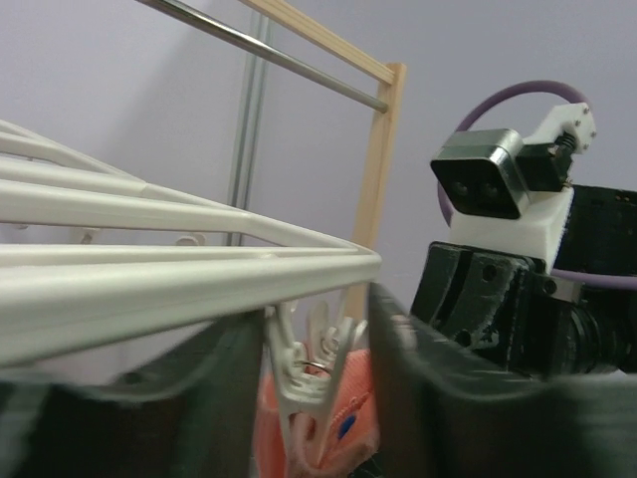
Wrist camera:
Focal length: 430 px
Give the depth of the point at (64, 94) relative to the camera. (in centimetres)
45.2 centimetres
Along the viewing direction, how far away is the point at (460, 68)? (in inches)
25.4 inches
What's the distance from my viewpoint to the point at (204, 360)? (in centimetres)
8.3 centimetres
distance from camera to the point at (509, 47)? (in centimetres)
62.0 centimetres
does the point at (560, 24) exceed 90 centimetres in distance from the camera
no
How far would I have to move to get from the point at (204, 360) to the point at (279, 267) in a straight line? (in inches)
1.6 inches
